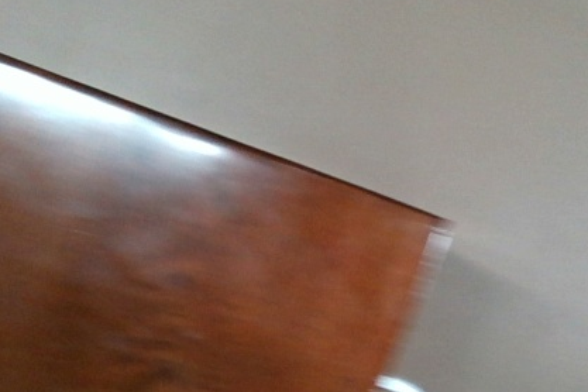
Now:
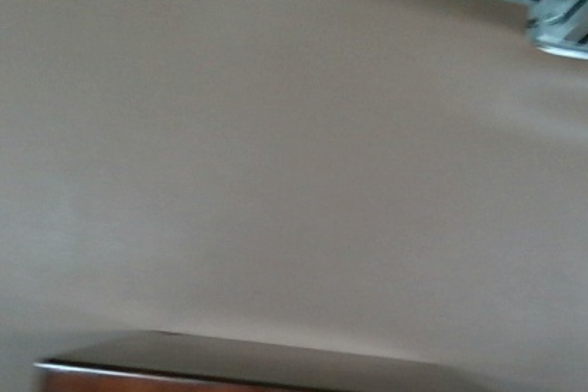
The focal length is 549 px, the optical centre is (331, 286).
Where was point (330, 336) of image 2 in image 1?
hidden
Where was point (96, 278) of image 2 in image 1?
[85, 62]
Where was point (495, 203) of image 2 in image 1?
[513, 71]
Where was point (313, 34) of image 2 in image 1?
out of view
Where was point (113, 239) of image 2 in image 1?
[109, 25]
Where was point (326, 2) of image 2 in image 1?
out of view
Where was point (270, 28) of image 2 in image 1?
out of view
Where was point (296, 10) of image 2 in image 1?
out of view
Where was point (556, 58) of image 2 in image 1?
out of view
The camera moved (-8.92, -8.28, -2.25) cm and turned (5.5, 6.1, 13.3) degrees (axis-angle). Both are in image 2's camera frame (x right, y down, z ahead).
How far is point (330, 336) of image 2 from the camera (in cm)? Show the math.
Same point in image 1: hidden, so can't triangulate
Estimated depth ≈ 48.9 cm
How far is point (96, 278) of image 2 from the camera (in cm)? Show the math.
Same point in image 1: (85, 62)
Lens distortion: small
With the camera's turn undone = (85, 62) rotated by (-5.5, -6.1, -13.3) degrees = (-21, 180)
Parallax in x = -21 - 96 = -117 px
Pixels from centre = -21 - 331 = -352 px
Depth = (focal length * move right - pixels from centre * move ahead) / parallax = (549 * (-8.92) - (-352) * (-2.25)) / (-117) = (-4897.08 - 792) / (-117) = -5689.08 / (-117) = 48.6 cm
